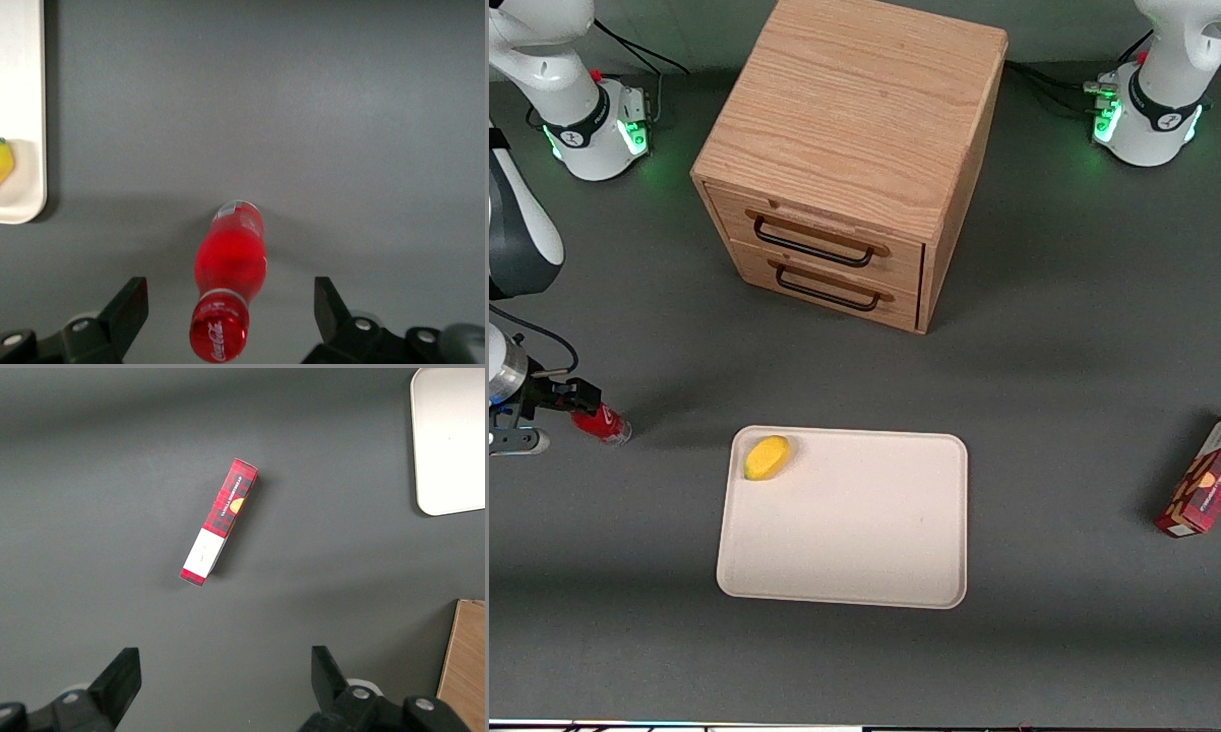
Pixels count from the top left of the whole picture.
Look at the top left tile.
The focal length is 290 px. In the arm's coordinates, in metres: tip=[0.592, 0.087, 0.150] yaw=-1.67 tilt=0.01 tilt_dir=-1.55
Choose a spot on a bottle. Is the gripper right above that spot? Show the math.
Bottle: at (229, 261)
Spot straight below the gripper: (227, 282)
Offset right in the image ≈ 0.000 m
Offset up in the image ≈ 0.003 m
Image right, in the arm's axes = (cos(yaw), sin(yaw)) = (cos(-1.67), sin(-1.67)) = (-0.099, -0.995)
Image up, in the arm's axes = (-sin(yaw), cos(yaw)) = (0.995, -0.099)
Move = offset right × image right + offset up × image up = 0.000 × (-0.099, -0.995) + 0.003 × (0.995, -0.099) = (0.003, 0.000) m
New position = tip + move = (0.592, 0.087) + (0.003, 0.000) = (0.595, 0.087) m
Distance to move = √(0.003² + 0.000²) = 0.003 m
Lined up (within 0.02 m)? 0.003 < 0.02, so yes
